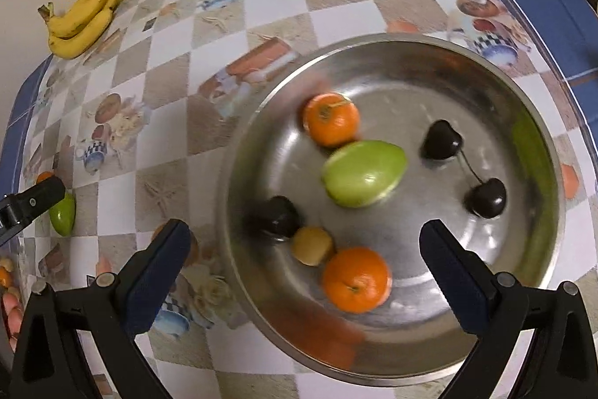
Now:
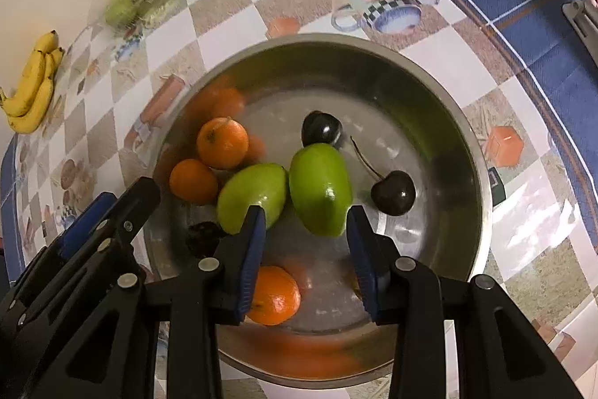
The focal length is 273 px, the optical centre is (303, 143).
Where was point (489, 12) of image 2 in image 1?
[565, 70]
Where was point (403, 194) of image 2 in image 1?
[498, 200]
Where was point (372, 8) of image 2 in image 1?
[481, 39]
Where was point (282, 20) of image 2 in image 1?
[402, 23]
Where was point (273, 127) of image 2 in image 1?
[386, 114]
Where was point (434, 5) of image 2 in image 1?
[527, 52]
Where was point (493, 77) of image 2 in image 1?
[564, 123]
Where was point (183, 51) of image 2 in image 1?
[291, 19]
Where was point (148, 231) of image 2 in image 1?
[224, 186]
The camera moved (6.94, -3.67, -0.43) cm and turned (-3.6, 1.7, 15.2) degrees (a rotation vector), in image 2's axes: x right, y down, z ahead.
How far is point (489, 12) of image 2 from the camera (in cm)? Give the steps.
In image 1: (565, 70)
Lens distortion: too large to triangulate
Depth ≈ 17.4 cm
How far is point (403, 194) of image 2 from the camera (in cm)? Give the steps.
In image 1: (498, 200)
Lens distortion: too large to triangulate
Depth ≈ 14.9 cm
